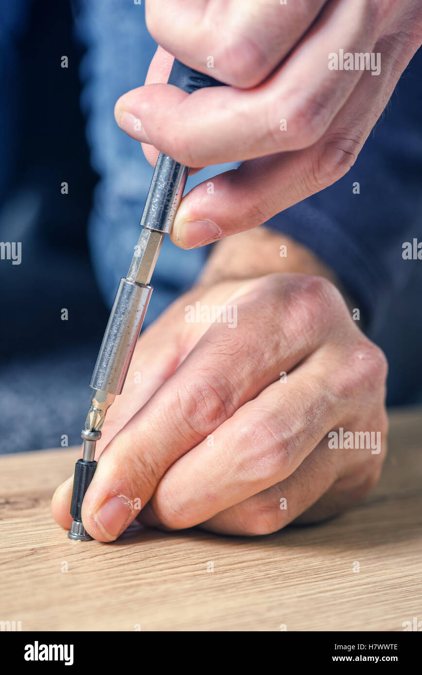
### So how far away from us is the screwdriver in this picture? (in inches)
Around 11.4 in.

